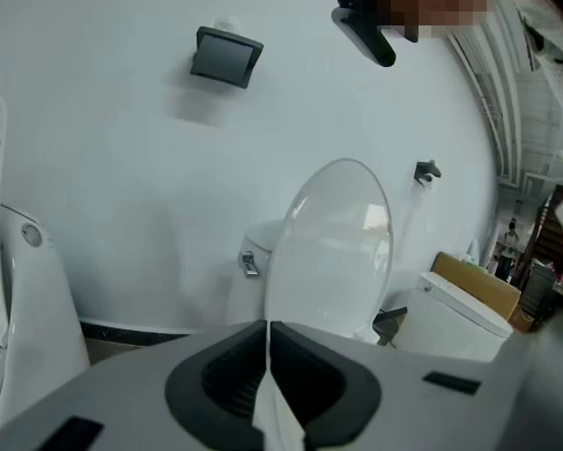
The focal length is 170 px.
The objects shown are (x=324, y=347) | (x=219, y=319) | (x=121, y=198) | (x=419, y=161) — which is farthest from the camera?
(x=419, y=161)

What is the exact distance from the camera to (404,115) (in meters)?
0.725

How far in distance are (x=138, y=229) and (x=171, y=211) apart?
125mm

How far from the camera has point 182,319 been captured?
561 mm

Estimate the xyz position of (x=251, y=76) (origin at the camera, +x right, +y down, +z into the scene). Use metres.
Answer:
(-0.082, -0.460, 0.447)

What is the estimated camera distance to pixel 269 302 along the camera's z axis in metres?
0.294

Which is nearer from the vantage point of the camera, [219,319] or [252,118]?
[252,118]

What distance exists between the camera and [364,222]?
0.392 metres

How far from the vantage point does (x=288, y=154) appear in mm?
558

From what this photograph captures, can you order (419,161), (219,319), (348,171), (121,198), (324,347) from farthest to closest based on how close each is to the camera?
1. (419,161)
2. (219,319)
3. (121,198)
4. (348,171)
5. (324,347)

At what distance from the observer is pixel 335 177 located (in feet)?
1.128

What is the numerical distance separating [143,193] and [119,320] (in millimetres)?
524

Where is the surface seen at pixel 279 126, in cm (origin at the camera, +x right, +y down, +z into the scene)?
(-0.3, -31.6, 52.2)

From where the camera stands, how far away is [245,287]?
0.328 meters

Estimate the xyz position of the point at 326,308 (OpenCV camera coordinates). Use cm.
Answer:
(10.4, 18.4, 36.3)

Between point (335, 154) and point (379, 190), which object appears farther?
point (335, 154)

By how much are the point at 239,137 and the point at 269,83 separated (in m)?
0.204

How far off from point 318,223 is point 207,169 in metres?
0.359

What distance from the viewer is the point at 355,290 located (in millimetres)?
397

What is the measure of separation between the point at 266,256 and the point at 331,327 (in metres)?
0.253

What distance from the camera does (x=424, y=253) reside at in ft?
3.931

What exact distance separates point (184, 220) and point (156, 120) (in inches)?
12.01

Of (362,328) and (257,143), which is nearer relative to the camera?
(362,328)
